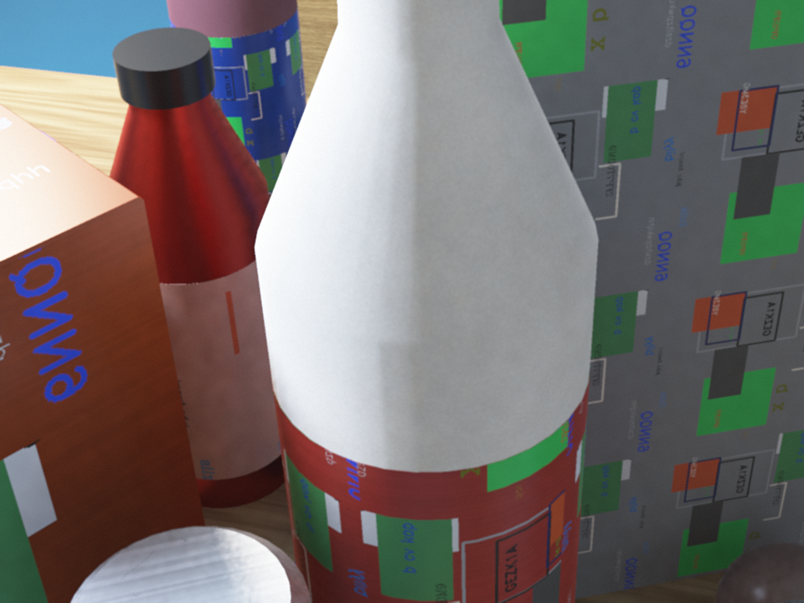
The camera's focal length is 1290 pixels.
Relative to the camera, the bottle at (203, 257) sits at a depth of 0.411 meters.
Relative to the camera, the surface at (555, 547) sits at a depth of 0.312 meters.
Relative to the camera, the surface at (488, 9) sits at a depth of 0.245 meters.
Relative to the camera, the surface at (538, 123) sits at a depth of 0.262 meters.
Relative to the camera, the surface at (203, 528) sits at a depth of 0.289 meters.
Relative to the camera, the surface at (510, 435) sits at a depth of 0.277 meters.
